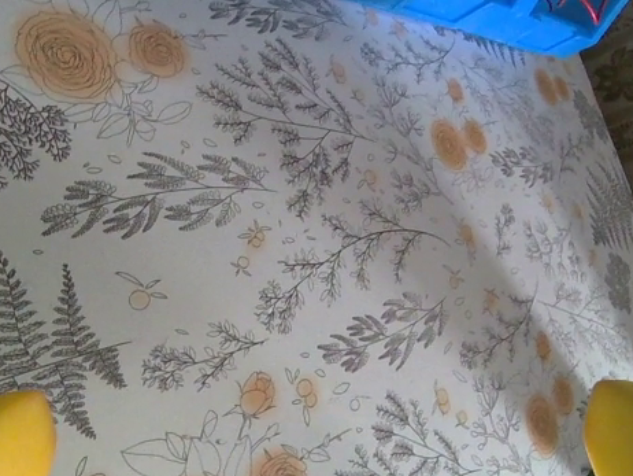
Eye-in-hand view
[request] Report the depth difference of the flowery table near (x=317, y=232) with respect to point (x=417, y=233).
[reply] -2.1 inches.
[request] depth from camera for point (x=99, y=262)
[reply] 7.9 inches.
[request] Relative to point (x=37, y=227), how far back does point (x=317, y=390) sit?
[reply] 2.5 inches.
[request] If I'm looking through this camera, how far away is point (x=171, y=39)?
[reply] 9.8 inches.
